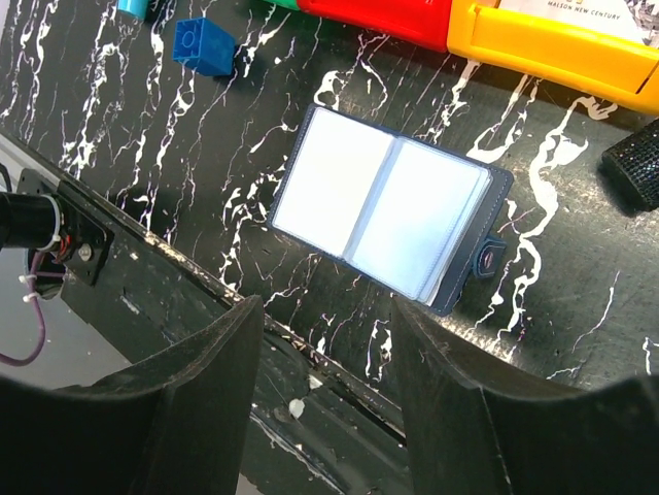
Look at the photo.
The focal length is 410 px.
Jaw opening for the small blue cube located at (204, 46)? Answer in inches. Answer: That'd be about 2.0 in.
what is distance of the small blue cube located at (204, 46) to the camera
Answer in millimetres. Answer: I'd say 326 mm.
